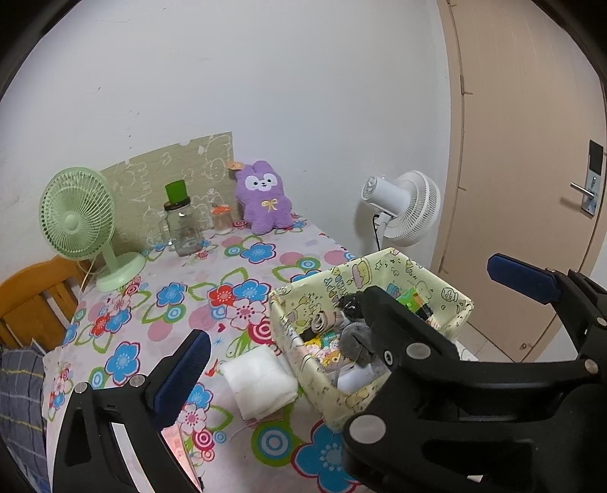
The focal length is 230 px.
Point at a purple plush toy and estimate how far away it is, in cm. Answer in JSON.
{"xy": [260, 192], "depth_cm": 60.0}
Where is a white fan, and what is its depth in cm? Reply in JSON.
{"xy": [408, 204], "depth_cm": 74.5}
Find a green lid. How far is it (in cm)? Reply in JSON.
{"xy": [175, 190], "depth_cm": 47.6}
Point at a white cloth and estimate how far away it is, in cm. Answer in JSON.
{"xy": [262, 387], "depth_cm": 23.4}
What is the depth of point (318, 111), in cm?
65.4
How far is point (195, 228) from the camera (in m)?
0.544
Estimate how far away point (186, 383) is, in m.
0.082
